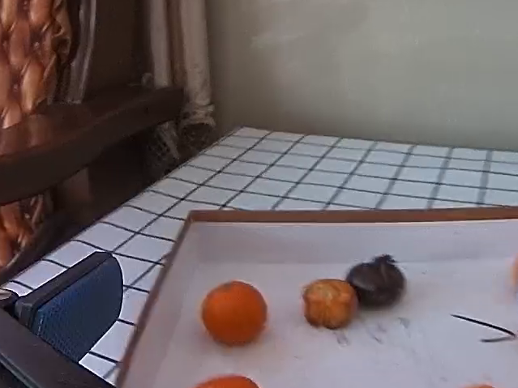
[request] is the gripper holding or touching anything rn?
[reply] No, the visible finger isn't holding or touching anything.
[request] For my lab report, what is the width of the dark fruit at 377,280? Measure in cm.
[reply] about 3.5 cm
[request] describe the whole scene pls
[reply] A shallow white tray with a brown rim sits on a white surface with a dark grid pattern, holding a round orange fruit, a lumpy golden-brown item, a dark round item with a tufted top, and a few things cut off by the frame edges. A dark gripper finger shows at the lower left. Behind are a dark wooden chair with tufted brown upholstery, some curtain-like fabric and a plain pale wall.
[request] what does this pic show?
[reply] A gripper finger beside a white tray of small food-like items on a grid-patterned table, with a tufted chair and a plain wall behind.
